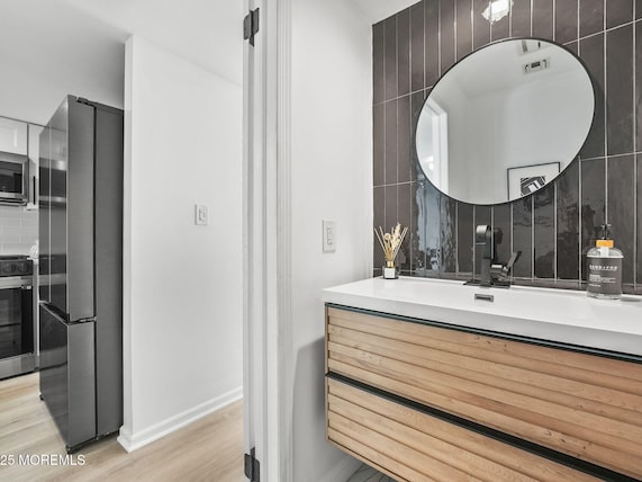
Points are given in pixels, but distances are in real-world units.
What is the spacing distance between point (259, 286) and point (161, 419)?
1.27 m

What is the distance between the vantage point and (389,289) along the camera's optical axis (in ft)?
4.12

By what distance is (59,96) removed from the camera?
269 centimetres

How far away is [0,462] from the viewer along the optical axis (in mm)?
1729

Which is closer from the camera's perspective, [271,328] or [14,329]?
[271,328]

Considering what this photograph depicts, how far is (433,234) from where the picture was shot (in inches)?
60.3

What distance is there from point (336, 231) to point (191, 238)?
3.60 feet

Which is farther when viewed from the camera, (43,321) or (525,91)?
(43,321)

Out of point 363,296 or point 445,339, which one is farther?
point 363,296

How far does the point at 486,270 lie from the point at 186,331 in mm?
1790

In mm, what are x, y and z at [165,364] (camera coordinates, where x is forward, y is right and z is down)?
(1983, -934, 745)

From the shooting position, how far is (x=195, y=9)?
1.65 metres

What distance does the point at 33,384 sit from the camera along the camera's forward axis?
2725 millimetres

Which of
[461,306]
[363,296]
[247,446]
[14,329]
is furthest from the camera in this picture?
[14,329]

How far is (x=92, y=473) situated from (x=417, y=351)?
5.73 feet

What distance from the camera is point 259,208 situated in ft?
4.33

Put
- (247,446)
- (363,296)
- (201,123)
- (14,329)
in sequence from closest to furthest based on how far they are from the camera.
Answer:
1. (363,296)
2. (247,446)
3. (201,123)
4. (14,329)

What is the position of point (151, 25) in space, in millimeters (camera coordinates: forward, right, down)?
(1750, -901, -1148)

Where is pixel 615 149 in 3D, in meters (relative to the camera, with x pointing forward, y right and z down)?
(1.09, 1.04, -0.32)

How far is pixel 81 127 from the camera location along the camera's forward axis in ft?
6.03

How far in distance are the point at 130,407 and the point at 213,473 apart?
2.01 ft

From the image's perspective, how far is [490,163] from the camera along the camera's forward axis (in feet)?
4.48

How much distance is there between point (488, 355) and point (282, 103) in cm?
111
